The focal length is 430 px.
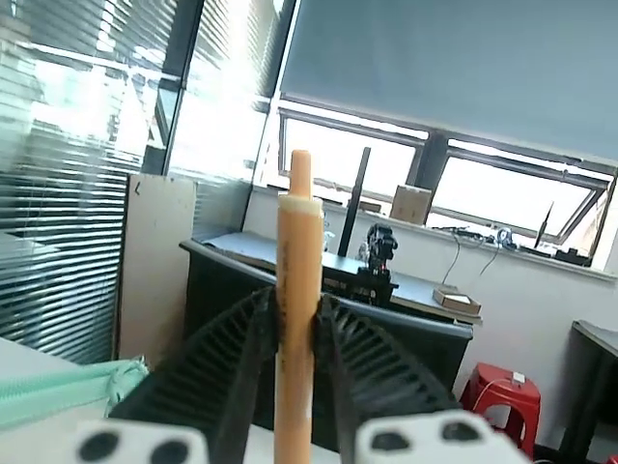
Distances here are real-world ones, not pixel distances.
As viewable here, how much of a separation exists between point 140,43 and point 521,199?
6.174 feet

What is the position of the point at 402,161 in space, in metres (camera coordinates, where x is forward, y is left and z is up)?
(2.250, -0.434, 0.364)

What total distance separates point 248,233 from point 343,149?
0.647 meters

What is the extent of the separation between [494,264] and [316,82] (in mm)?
1288

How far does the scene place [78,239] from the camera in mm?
1078

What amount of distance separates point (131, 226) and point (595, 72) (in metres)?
2.100

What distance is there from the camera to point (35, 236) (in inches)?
37.62

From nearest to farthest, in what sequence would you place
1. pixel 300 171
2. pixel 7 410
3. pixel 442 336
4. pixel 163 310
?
pixel 300 171
pixel 7 410
pixel 442 336
pixel 163 310

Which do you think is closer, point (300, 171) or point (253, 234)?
point (300, 171)

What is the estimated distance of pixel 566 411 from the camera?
7.256 feet

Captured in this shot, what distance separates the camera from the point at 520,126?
2.073 metres

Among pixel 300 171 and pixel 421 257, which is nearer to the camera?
pixel 300 171

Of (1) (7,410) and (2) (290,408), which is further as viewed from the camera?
(1) (7,410)

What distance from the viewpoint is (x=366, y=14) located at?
214.0 centimetres

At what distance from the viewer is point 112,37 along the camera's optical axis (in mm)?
1022

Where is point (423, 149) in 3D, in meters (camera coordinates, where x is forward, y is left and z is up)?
(2.227, -0.537, 0.425)

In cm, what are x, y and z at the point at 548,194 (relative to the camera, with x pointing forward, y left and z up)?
(220.1, -116.1, 18.9)

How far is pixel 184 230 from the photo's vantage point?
142.1cm

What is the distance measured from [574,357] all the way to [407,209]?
1.115 m

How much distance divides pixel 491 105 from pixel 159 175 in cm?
158.9

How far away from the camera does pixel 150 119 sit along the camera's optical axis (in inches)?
48.82

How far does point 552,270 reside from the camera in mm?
2189

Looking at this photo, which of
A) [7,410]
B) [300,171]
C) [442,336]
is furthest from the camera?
[442,336]
